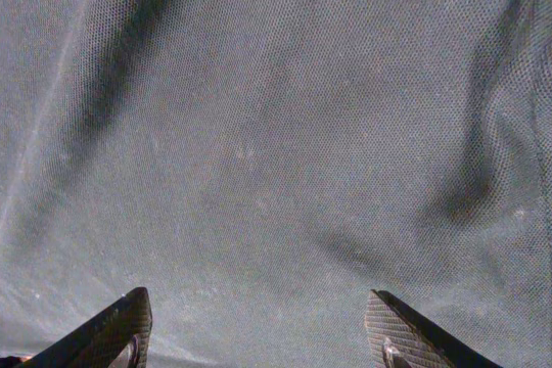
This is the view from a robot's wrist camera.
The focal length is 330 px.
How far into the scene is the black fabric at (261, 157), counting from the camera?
13.2 centimetres.
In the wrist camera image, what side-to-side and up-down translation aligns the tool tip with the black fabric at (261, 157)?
0.2 centimetres left, then 2.5 centimetres up.
